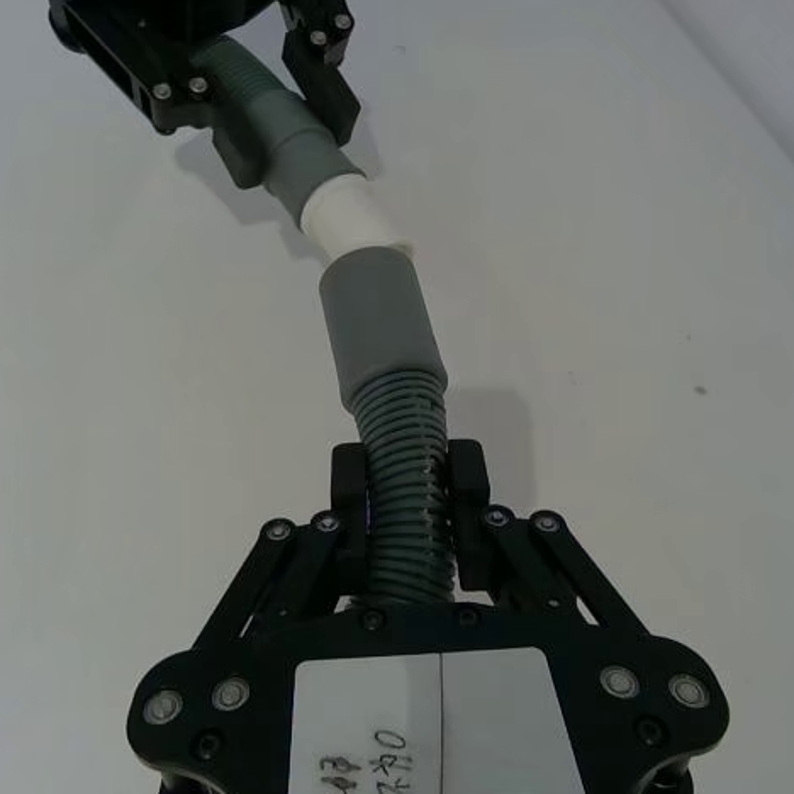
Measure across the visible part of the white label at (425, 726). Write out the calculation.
Actual size ≈ 4.1 cm
Edges: (294, 726), (564, 726)
Size in the image = 564 - 294 = 270 px
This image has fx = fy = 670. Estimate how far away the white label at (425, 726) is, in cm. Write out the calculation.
Distance = focal length · actual size / size in the image = 670 · 4.1 / 270 = 10.2 cm
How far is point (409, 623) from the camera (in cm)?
11.8
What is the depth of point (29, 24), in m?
0.404
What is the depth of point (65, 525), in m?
0.274
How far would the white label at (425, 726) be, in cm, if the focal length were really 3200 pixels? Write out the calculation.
Distance = focal length · actual size / size in the image = 3200 · 4.1 / 270 = 48.6 cm
